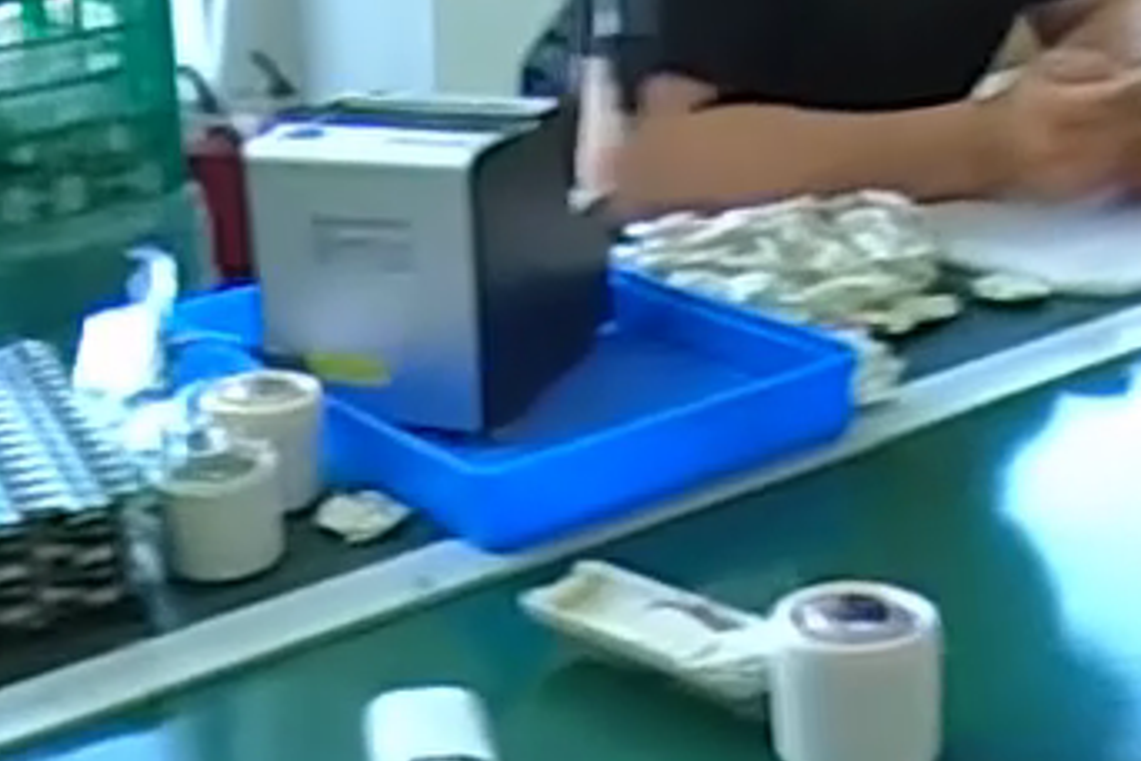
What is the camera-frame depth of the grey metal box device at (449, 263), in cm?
106.9
